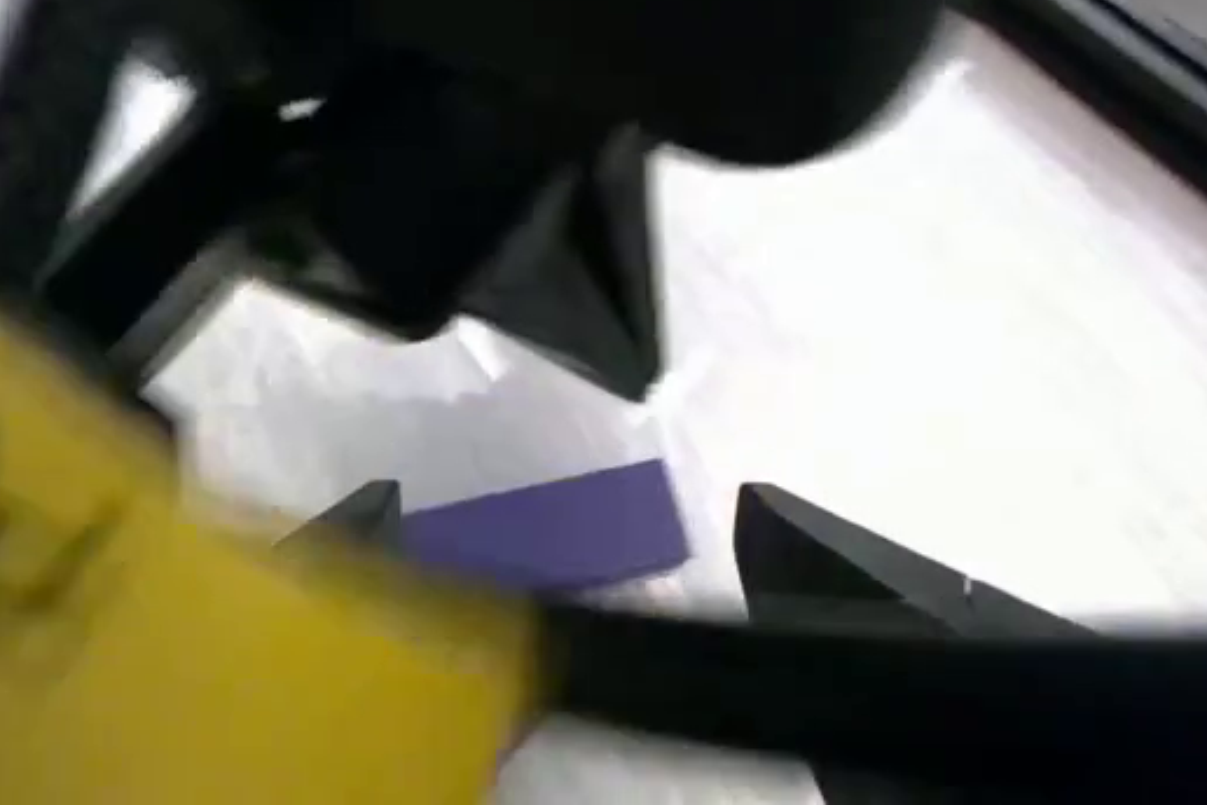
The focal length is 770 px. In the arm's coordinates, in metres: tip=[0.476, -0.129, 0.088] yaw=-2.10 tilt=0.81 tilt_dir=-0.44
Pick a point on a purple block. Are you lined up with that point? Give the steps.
Purple block: at (548, 525)
Going straight down, the gripper lands at: (571, 615)
Gap right in the image ≈ -0.005 m
Gap up in the image ≈ 0.021 m
Image right, in the arm's axes = (cos(yaw), sin(yaw)) = (cos(-2.10), sin(-2.10)) = (-0.505, -0.863)
Image up, in the arm's axes = (-sin(yaw), cos(yaw)) = (0.863, -0.505)
Move = gap right · image right + gap up · image up = -0.005 · (-0.505, -0.863) + 0.021 · (0.863, -0.505) = (0.021, -0.006) m
Target = tip + move = (0.476, -0.129) + (0.021, -0.006) = (0.497, -0.135) m
Length of the move = √(0.021² + (-0.006)²) = 0.022 m
Lined up (within 0.02 m)? 0.022 ≥ 0.02, so no
